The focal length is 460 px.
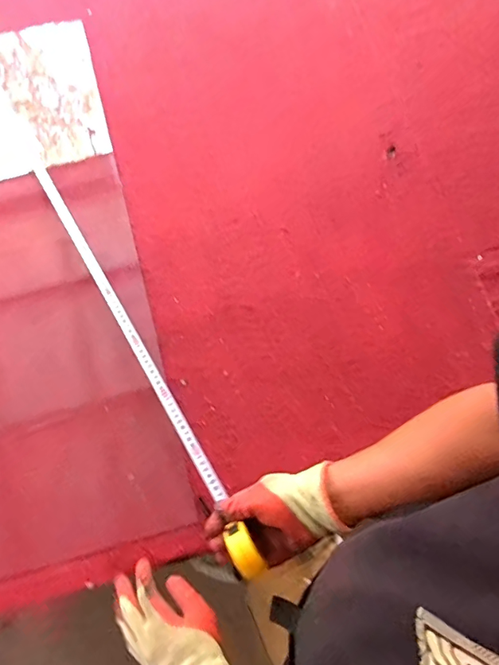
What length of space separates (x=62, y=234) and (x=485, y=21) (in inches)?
83.57

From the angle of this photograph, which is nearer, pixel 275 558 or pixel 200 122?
pixel 275 558

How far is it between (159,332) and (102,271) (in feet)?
0.451

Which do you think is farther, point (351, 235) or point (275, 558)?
point (351, 235)

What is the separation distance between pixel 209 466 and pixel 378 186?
61.8 cm

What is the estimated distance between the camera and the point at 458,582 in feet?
0.934

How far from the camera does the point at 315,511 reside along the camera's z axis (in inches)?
20.65

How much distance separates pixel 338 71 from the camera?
0.995 metres

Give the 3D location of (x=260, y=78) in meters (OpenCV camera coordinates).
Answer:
(0.023, -0.532, 0.975)

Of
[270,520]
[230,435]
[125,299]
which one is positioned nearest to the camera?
[270,520]

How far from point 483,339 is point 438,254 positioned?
176mm

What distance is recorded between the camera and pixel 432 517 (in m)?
0.360

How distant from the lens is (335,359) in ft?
2.562

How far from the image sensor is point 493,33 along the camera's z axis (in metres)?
1.042

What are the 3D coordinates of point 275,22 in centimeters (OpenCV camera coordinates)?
(5.7, -67.6, 102.0)

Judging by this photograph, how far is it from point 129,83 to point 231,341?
1.922 feet

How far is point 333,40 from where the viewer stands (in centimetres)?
101.2

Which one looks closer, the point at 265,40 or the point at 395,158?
the point at 395,158

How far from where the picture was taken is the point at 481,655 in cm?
25.6

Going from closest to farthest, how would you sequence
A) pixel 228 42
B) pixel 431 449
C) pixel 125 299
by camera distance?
pixel 431 449, pixel 125 299, pixel 228 42

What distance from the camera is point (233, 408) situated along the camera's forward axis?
0.740m

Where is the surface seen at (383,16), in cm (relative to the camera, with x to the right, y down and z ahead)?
(29.3, -69.4, 103.2)

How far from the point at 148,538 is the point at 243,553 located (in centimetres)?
17.4
